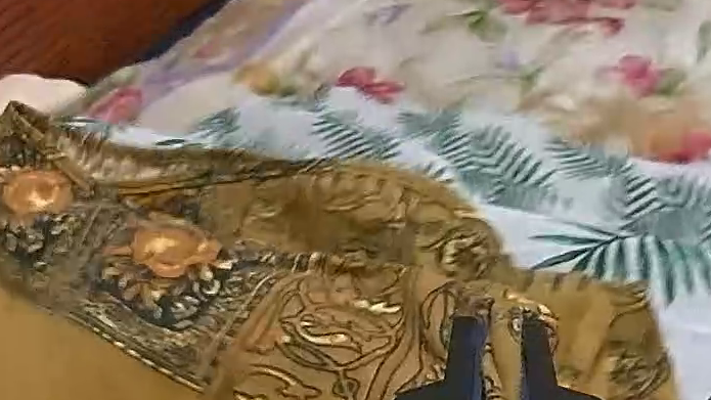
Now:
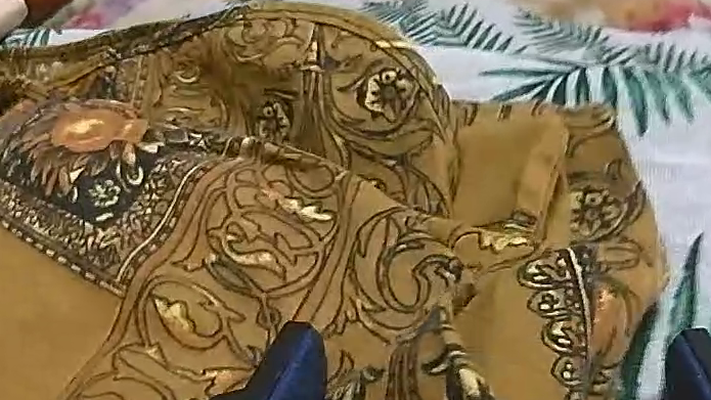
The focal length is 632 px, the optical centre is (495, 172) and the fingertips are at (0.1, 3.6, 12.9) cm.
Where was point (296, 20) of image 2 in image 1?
[383, 181]
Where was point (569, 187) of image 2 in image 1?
[609, 352]
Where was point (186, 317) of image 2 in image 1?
out of view
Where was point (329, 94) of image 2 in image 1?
[411, 250]
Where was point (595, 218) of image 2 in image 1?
[628, 379]
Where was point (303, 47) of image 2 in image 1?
[389, 207]
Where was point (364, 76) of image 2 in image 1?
[443, 239]
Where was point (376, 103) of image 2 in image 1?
[453, 264]
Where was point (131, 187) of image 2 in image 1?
[208, 297]
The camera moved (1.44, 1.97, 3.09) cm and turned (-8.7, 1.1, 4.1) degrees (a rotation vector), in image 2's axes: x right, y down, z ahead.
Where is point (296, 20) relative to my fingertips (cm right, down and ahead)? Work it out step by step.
Match in image 1: (383, 181)
Lens distortion: too large to triangulate
Depth ≈ 17.2 cm
Right of the camera ≈ -5.7 cm
Down from the camera ≈ -4.4 cm
From the fingertips = (right, down, depth) - fingertips = (-5.7, -4.4, 17.2) - (0.1, 3.6, 12.9) = (-5.8, -8.0, 4.3) cm
Between the fingers? no
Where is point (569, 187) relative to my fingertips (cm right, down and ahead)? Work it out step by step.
Match in image 1: (609, 352)
Lens distortion: too large to triangulate
Depth ≈ 15.1 cm
Right of the camera = (x - centre x) · depth / focal length = (569 - 495) · 15.1 / 632 = 1.8 cm
Down from the camera = (y - centre y) · depth / focal length = (187 - 172) · 15.1 / 632 = 0.4 cm
From the fingertips = (right, down, depth) - fingertips = (1.8, 0.4, 15.1) - (0.1, 3.6, 12.9) = (1.7, -3.2, 2.2) cm
Between the fingers? no
